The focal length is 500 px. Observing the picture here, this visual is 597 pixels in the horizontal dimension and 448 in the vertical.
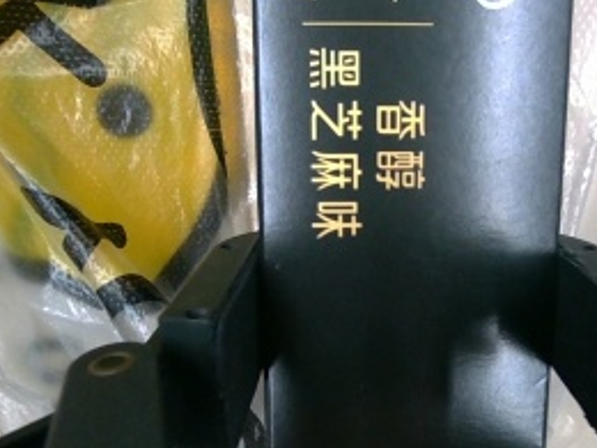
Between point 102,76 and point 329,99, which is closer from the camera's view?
point 329,99

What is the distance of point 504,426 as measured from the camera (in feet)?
0.251

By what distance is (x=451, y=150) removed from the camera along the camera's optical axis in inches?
2.81

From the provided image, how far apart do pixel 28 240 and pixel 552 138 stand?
0.107 meters

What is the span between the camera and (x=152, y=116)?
0.389 ft

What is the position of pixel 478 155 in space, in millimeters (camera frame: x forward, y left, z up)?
(71, -27, 10)

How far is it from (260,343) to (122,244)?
5.6 cm

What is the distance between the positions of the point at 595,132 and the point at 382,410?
0.316ft

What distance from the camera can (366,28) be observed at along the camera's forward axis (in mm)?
70

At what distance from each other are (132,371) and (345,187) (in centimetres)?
3.7

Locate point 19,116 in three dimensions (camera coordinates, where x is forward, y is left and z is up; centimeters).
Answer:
(11.0, 5.6, 2.2)

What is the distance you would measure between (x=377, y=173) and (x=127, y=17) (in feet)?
0.239

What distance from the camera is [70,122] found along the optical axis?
11.4cm

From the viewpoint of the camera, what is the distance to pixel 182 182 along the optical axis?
124mm

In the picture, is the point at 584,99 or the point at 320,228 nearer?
the point at 320,228

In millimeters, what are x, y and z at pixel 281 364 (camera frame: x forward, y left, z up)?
(79, 2, -22)

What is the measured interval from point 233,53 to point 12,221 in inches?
2.44

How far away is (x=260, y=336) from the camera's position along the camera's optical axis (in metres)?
0.080

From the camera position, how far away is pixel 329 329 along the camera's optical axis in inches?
3.02

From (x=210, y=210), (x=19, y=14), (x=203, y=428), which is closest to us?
(x=203, y=428)

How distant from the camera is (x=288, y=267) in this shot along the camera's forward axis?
0.076 meters

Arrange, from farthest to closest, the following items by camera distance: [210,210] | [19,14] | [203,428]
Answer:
[210,210] → [19,14] → [203,428]

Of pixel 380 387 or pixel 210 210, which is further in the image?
pixel 210 210
